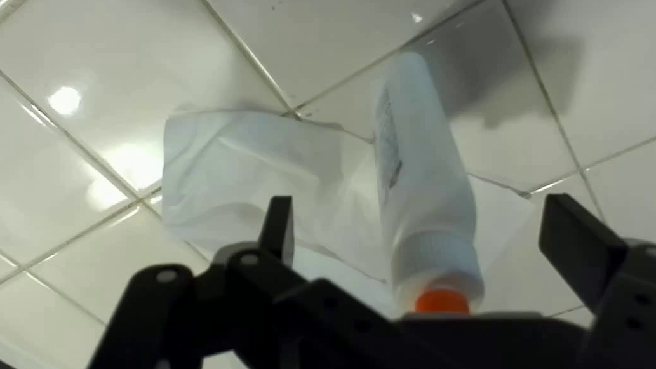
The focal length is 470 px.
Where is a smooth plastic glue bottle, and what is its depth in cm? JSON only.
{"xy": [426, 193], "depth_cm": 15.2}
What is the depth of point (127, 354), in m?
0.085
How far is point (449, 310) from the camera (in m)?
0.126
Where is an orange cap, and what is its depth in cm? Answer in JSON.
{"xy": [437, 300], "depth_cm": 12.9}
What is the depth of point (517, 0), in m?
0.209
